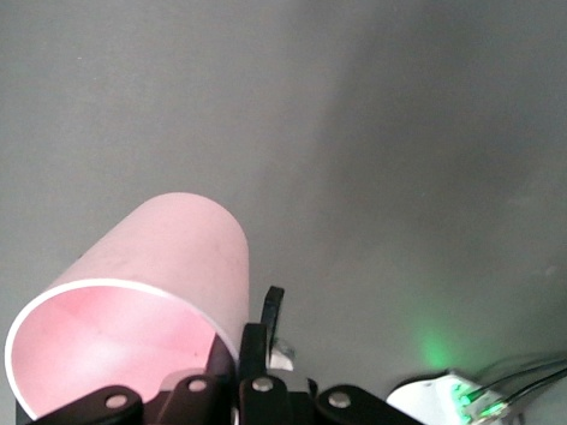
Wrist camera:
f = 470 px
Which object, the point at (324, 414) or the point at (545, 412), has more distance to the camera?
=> the point at (545, 412)
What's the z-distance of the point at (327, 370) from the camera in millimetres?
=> 804 millimeters
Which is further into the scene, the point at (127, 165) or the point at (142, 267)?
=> the point at (127, 165)
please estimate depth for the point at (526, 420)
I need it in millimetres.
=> 906 millimeters
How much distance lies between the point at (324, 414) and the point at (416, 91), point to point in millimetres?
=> 451 millimeters
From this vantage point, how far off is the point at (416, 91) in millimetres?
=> 502 millimeters
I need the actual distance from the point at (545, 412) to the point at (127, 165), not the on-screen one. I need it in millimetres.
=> 850 millimeters
